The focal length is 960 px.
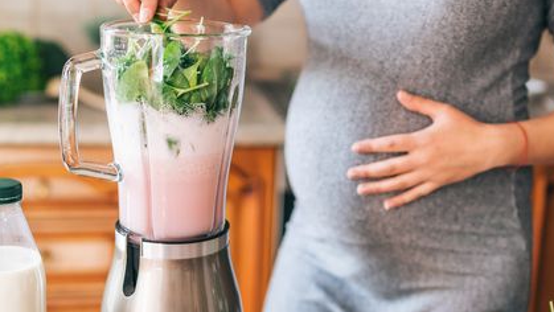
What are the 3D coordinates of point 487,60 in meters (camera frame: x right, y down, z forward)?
(0.27, -0.12, 1.23)

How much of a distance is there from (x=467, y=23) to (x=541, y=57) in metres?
1.50

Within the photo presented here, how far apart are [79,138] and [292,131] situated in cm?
72

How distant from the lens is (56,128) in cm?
193

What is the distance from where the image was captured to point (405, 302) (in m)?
1.27

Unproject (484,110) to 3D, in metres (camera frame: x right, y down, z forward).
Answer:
(0.27, -0.06, 1.24)

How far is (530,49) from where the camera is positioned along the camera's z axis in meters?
1.26

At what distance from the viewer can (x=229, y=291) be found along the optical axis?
0.91 metres

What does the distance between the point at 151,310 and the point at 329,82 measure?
1.62ft

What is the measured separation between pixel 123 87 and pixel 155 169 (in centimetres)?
8

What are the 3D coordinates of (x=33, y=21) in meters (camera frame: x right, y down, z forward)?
(-0.60, -0.33, 2.42)

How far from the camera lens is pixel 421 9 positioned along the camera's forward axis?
1.19 metres

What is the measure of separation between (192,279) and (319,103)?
1.50 ft

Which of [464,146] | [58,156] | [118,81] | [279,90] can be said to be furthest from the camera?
[279,90]

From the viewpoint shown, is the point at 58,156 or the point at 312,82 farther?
the point at 58,156

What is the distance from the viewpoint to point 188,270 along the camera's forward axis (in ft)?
2.86

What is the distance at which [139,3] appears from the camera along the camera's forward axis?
96cm

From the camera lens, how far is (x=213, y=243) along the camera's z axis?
89 centimetres

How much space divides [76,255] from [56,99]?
359mm

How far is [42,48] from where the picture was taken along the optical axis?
2.18m

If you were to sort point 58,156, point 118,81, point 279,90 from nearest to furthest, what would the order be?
point 118,81, point 58,156, point 279,90

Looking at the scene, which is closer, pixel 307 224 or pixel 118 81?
pixel 118 81

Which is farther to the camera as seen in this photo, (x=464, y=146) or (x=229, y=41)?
(x=464, y=146)
